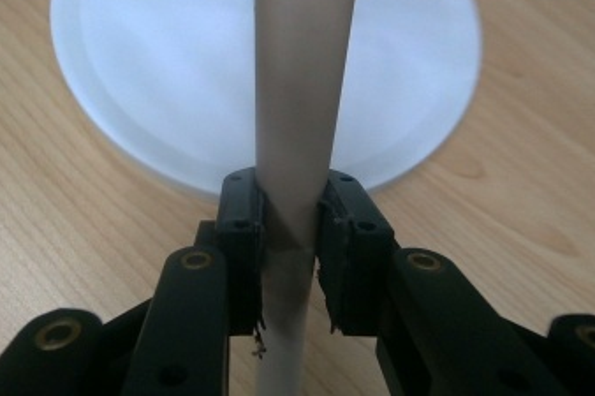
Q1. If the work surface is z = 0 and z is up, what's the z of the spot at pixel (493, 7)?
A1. 0.0 cm

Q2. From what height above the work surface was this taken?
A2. 15.6 cm

